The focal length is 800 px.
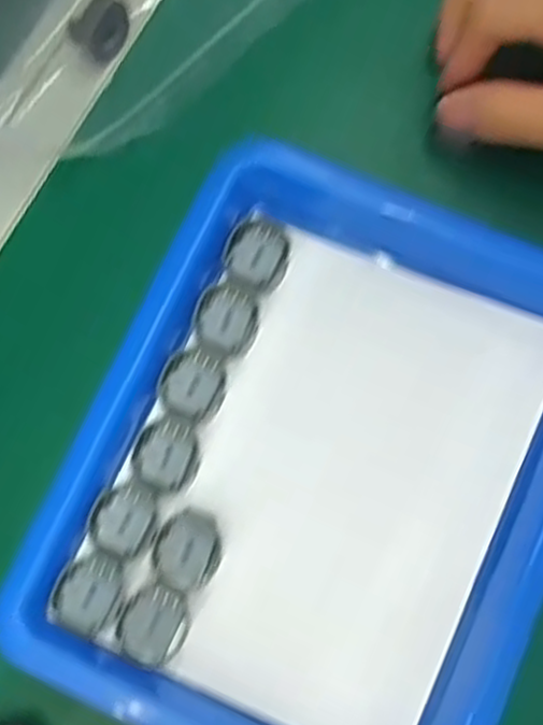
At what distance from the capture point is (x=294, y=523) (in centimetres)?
32.2

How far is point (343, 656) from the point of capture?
30.3 cm

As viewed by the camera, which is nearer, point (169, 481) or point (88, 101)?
point (169, 481)

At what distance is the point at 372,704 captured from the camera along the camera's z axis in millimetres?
295

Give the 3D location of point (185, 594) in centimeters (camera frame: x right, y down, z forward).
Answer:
(-3.2, 8.6, 29.1)

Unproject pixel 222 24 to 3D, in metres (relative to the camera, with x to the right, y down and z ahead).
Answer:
(-0.022, -0.148, 0.362)

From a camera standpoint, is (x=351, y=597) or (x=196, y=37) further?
(x=196, y=37)

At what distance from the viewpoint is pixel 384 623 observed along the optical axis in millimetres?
311

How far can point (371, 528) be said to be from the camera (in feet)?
1.067

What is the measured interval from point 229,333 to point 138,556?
0.093m

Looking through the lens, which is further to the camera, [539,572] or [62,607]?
[539,572]

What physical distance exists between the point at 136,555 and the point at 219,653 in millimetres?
48

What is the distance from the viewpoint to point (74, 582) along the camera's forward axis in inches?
11.30

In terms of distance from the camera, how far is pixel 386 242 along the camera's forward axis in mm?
329

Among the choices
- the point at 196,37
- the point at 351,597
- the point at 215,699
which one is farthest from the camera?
the point at 196,37

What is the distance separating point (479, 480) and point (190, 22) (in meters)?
0.234

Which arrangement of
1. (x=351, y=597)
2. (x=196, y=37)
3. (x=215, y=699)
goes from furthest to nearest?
(x=196, y=37) > (x=351, y=597) > (x=215, y=699)

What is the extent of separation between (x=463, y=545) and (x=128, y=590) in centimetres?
13.5

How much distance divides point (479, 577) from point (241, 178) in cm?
18.7

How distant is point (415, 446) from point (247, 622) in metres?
0.098

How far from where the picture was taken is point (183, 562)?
11.57 inches

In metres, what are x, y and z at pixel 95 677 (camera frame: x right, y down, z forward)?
(-0.061, 0.109, 0.267)

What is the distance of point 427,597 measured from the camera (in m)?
0.317
